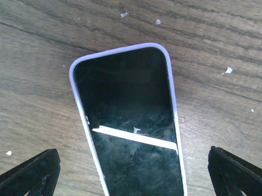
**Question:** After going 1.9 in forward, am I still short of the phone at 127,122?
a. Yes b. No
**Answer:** b

